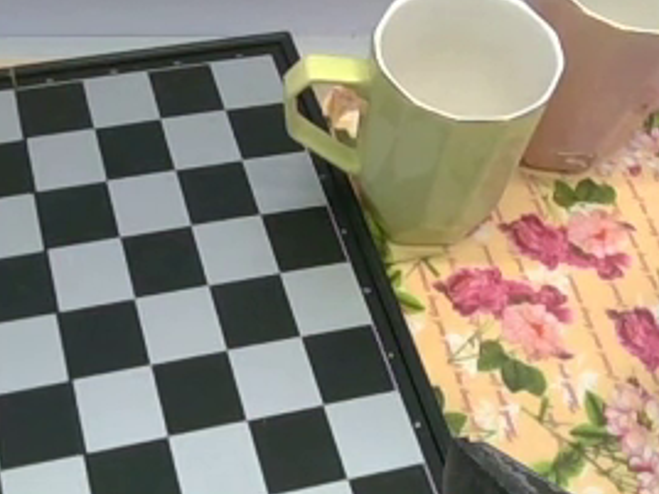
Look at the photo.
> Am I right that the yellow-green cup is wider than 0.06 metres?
yes
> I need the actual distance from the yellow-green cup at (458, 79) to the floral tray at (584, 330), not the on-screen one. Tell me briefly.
About 0.140 metres.
